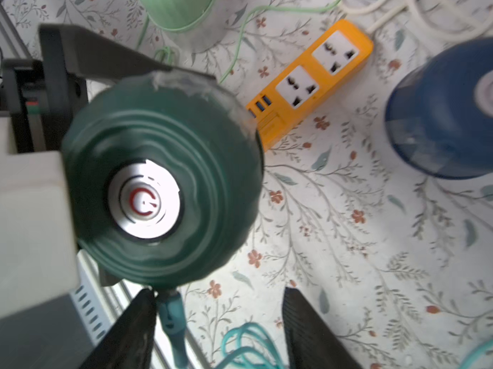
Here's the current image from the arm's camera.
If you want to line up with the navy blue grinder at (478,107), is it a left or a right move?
right
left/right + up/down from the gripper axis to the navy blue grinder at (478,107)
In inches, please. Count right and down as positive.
[6.2, -2.1]
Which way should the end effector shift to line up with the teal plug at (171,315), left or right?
left
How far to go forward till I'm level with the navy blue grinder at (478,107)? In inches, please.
3.3
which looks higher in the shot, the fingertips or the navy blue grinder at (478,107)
the navy blue grinder at (478,107)
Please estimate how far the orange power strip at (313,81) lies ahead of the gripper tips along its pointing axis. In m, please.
0.206
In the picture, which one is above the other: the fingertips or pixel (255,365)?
the fingertips
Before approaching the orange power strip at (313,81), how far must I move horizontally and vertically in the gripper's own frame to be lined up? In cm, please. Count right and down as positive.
[9.8, -5.2]
